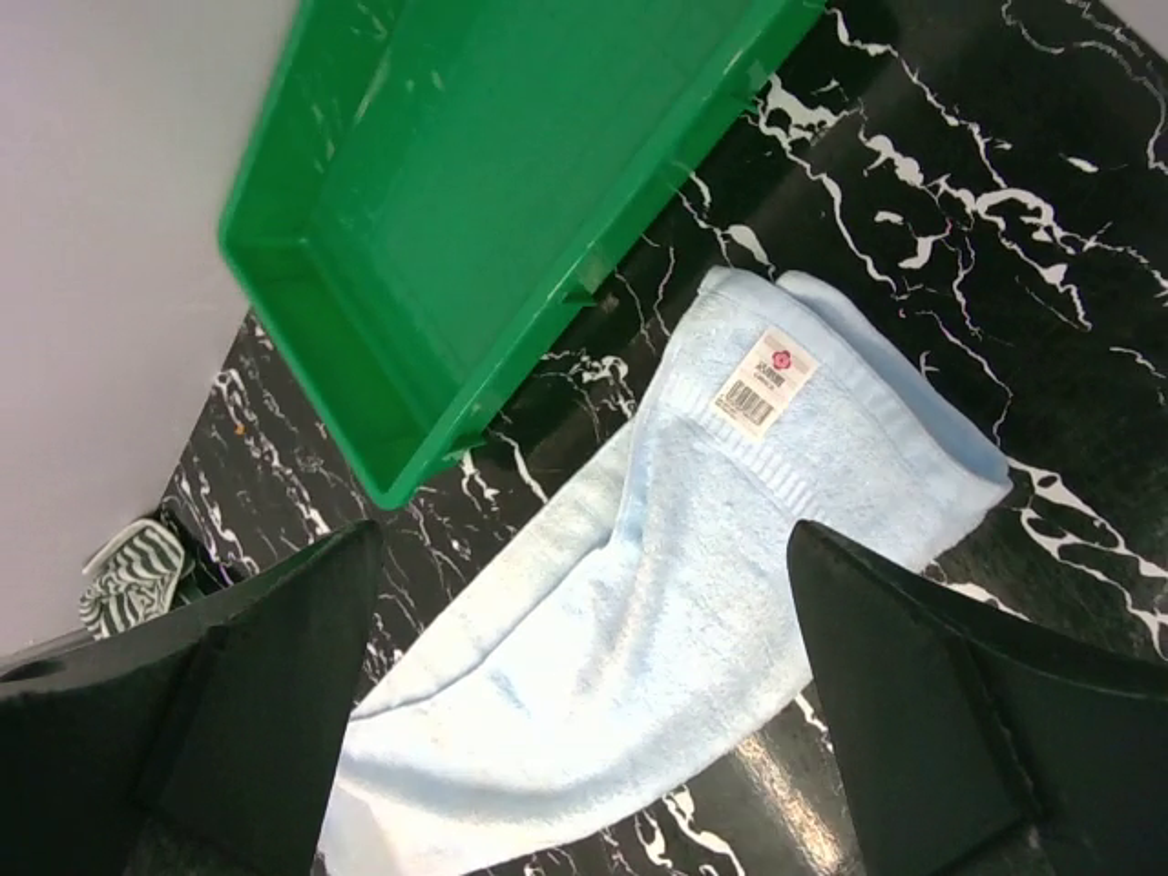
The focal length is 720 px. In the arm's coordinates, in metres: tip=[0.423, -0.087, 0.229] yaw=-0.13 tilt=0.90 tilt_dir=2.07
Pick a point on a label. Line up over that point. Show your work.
Label: at (769, 378)
Spot straight below the gripper: (863, 419)
Offset right in the picture ≈ -0.047 m
Offset up in the picture ≈ 0.015 m
Picture right, in the arm's axes = (cos(yaw), sin(yaw)) = (cos(-0.13), sin(-0.13)) = (0.992, -0.130)
Picture up, in the arm's axes = (-sin(yaw), cos(yaw)) = (0.130, 0.992)
Move = offset right * picture right + offset up * picture up = -0.047 * (0.992, -0.130) + 0.015 * (0.130, 0.992) = (-0.045, 0.021) m
Goal = tip + move = (0.423, -0.087) + (-0.045, 0.021) = (0.378, -0.066) m
Length of the move = sqrt((-0.045)^2 + 0.021^2) = 0.050 m
Lined up before moving (within 0.02 m)? 0.050 >= 0.02, so no
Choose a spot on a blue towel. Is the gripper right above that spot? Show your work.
Blue towel: at (626, 643)
Spot straight below the gripper: (863, 419)
Offset right in the picture ≈ -0.130 m
Offset up in the picture ≈ -0.146 m
Picture right, in the arm's axes = (cos(yaw), sin(yaw)) = (cos(-0.13), sin(-0.13)) = (0.992, -0.130)
Picture up, in the arm's axes = (-sin(yaw), cos(yaw)) = (0.130, 0.992)
Move = offset right * picture right + offset up * picture up = -0.130 * (0.992, -0.130) + (-0.146) * (0.130, 0.992) = (-0.148, -0.128) m
Goal = tip + move = (0.423, -0.087) + (-0.148, -0.128) = (0.275, -0.215) m
Length of the move = sqrt((-0.148)^2 + (-0.128)^2) = 0.196 m
Lined up (within 0.02 m)? 0.196 >= 0.02, so no
